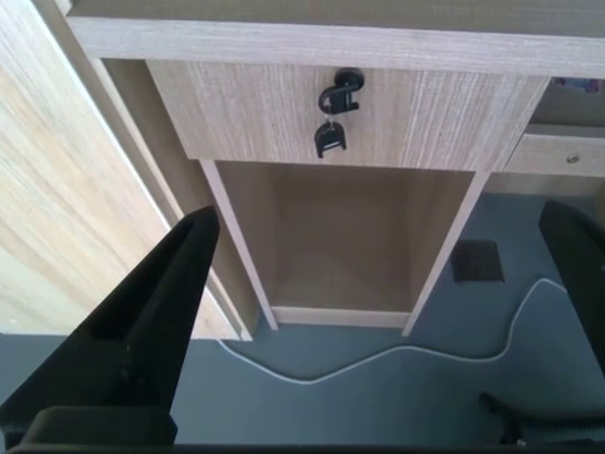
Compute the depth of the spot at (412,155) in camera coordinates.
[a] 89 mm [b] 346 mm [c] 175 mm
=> [b]
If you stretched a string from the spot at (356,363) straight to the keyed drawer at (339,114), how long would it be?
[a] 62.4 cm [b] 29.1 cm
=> [a]
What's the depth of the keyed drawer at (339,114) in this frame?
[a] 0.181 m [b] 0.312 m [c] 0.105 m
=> [b]
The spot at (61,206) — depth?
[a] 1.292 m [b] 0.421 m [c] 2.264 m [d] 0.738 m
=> [b]
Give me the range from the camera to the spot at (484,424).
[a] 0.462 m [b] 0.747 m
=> [b]
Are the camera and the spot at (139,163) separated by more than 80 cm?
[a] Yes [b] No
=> [b]
